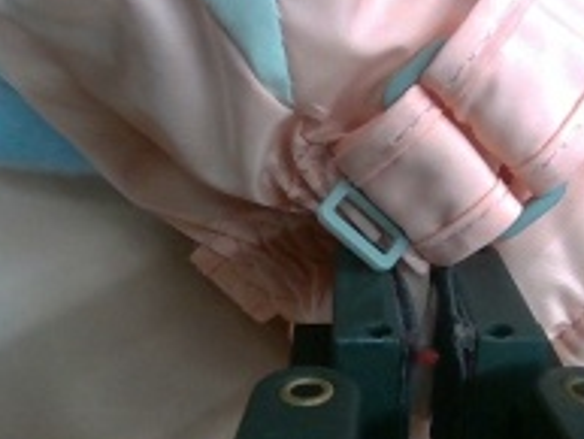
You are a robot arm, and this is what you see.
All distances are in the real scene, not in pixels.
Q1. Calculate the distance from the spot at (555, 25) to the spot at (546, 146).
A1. 1.6cm.

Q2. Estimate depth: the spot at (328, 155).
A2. 9.1cm.

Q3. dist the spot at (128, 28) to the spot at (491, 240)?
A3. 5.5cm.

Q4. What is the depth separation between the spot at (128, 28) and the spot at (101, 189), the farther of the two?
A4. 9.0cm.

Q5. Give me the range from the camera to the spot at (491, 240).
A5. 8.8cm.

